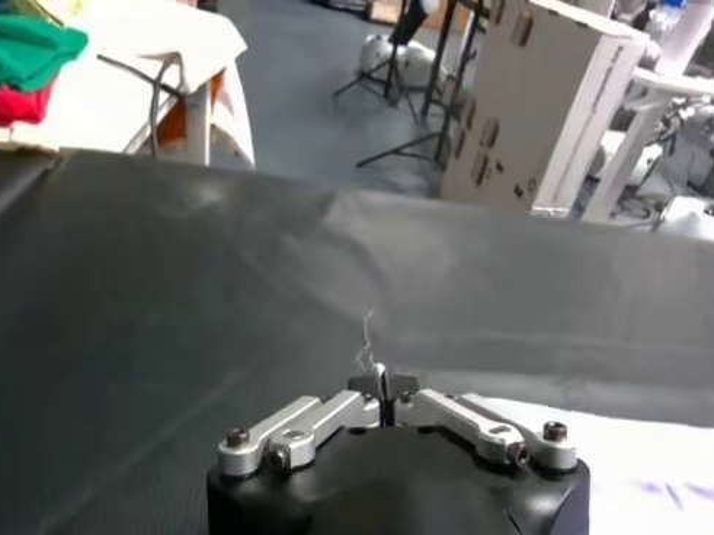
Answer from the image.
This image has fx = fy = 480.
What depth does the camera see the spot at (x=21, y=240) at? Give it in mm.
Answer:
341 mm
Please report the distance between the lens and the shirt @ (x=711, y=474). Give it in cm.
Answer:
26.1 cm
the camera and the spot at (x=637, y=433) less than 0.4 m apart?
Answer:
yes
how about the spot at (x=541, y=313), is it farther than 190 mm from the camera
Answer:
yes
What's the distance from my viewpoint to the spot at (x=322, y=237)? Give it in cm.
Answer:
40.9 cm
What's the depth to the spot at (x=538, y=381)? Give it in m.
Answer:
0.306 m
